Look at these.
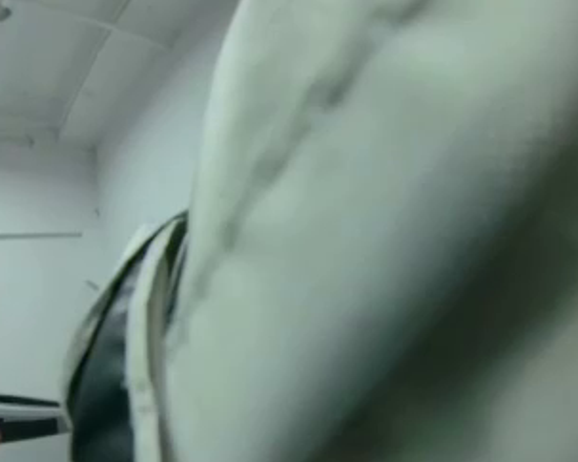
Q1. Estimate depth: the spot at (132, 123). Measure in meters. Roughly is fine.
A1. 2.5 metres

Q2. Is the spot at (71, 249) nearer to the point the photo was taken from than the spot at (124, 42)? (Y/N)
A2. N

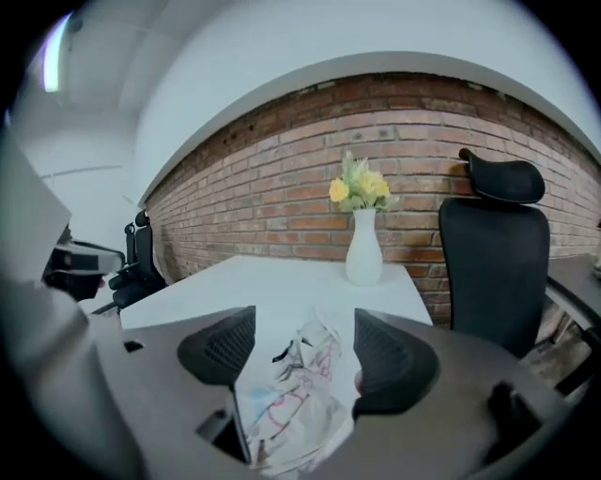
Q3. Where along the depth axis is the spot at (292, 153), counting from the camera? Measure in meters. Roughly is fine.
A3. 0.5 metres

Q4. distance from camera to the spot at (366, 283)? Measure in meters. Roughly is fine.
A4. 0.4 metres

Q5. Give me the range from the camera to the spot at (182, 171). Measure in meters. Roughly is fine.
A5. 0.9 metres

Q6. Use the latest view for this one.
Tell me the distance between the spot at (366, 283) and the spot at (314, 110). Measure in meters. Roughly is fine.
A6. 0.6 metres

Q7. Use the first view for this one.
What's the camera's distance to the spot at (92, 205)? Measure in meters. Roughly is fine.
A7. 3.0 metres

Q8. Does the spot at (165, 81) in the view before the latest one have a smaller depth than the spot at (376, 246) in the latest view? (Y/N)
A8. N

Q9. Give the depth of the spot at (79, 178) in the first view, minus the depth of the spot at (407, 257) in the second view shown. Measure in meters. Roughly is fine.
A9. 2.5 metres

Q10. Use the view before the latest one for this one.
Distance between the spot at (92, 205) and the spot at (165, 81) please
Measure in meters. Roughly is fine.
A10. 1.7 metres

